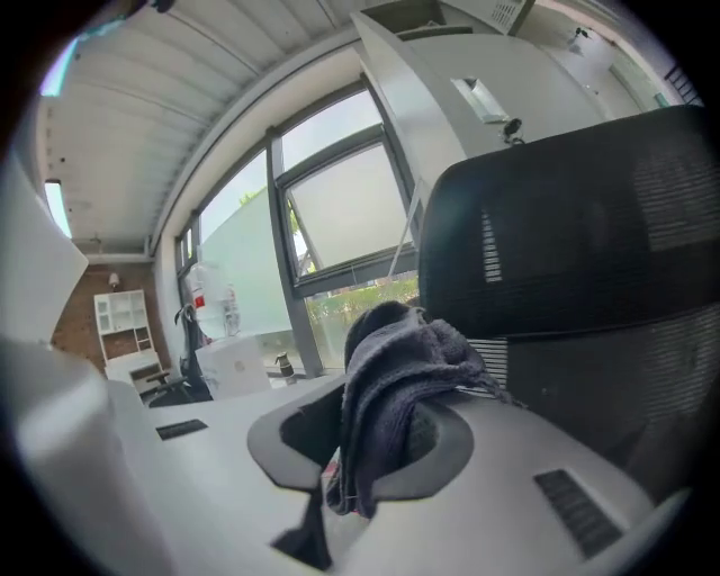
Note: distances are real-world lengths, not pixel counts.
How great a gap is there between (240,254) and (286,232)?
66.0cm

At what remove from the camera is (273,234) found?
1.144 meters

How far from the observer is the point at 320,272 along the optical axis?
1074 millimetres

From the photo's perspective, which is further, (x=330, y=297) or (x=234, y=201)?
(x=234, y=201)

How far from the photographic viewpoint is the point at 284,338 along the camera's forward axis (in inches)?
51.93

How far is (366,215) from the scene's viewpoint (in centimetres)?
108.1

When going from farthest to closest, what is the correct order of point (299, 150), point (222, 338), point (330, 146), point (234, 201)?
point (234, 201), point (299, 150), point (330, 146), point (222, 338)

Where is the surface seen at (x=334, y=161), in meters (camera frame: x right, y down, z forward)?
(-0.211, -0.913, 1.031)

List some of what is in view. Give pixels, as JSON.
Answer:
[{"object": "dark grey cloth", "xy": [397, 378]}]

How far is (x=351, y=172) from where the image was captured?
1055mm

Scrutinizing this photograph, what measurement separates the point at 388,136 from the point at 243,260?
1.546 metres

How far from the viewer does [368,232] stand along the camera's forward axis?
1.096 m

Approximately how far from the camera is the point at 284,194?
1.159 m

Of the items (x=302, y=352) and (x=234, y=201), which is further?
(x=234, y=201)

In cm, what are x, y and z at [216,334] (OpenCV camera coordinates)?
(-85.9, 25.5, 79.5)

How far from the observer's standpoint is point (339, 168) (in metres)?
1.073

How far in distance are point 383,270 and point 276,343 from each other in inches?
44.23

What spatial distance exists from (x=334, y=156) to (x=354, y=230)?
0.550 meters
